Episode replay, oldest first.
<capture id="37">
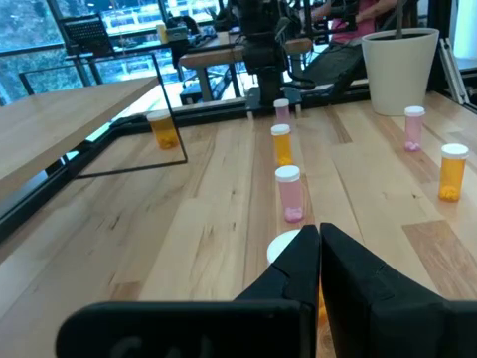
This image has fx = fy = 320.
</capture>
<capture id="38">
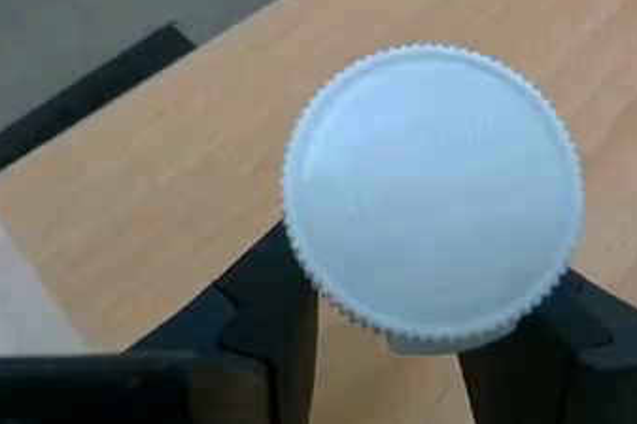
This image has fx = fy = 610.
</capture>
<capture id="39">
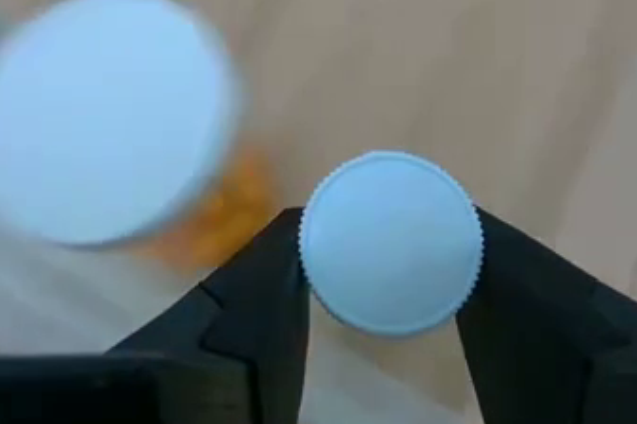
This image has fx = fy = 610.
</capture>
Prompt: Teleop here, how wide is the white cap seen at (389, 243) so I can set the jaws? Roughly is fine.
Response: 1 inch

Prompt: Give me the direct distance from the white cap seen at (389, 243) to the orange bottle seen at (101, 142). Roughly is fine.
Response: 2 inches

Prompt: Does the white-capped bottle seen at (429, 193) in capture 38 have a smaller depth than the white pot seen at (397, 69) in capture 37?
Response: yep

